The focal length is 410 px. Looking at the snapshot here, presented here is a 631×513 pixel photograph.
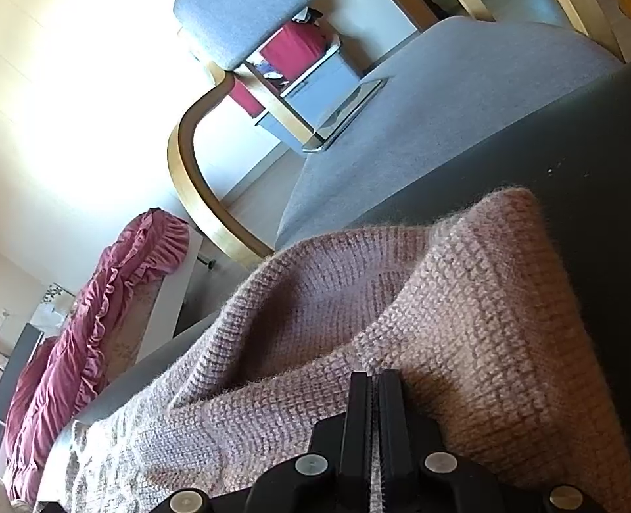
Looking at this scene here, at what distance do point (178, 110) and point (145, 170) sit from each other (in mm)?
500

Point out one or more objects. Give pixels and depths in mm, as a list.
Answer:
- sweater [476, 314]: 93 mm

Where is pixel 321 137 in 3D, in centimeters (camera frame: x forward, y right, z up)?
(60.7, 0.7, 18.4)

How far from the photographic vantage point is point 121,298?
5.146ft

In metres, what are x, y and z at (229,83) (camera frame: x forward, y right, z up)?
(0.709, -0.171, 0.326)

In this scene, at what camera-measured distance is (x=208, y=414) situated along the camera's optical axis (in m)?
0.149

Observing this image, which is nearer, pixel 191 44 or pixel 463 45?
pixel 463 45

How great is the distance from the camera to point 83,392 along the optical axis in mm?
1198

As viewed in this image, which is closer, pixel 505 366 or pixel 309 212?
pixel 505 366

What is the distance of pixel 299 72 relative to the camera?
176.8cm

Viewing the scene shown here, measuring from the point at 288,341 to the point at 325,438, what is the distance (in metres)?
0.075

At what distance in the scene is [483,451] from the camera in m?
0.078

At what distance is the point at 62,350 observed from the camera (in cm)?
135.7

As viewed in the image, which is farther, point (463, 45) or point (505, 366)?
point (463, 45)

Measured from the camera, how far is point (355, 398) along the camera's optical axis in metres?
0.100

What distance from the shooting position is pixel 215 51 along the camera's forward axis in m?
0.702

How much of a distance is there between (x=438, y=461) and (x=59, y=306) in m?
3.749

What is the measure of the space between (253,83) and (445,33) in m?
0.385
